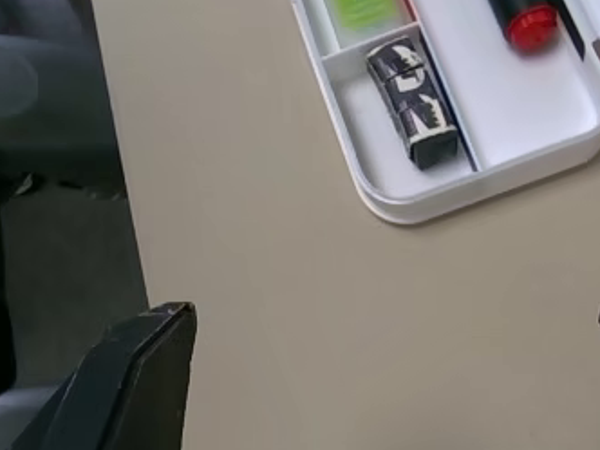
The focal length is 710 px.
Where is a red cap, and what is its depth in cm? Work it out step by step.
Location: (534, 26)
Edges: (514, 46), (552, 8)
Span in the image = √((552 − 514)² + (46 − 8)²) = 54 px
Physical span ≈ 1.7 cm
Depth = focal length × physical span / span in the image = 710 × 1.7 / 54 = 22.4 cm
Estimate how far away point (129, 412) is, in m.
0.091
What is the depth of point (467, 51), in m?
0.246
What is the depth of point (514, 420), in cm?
21.3
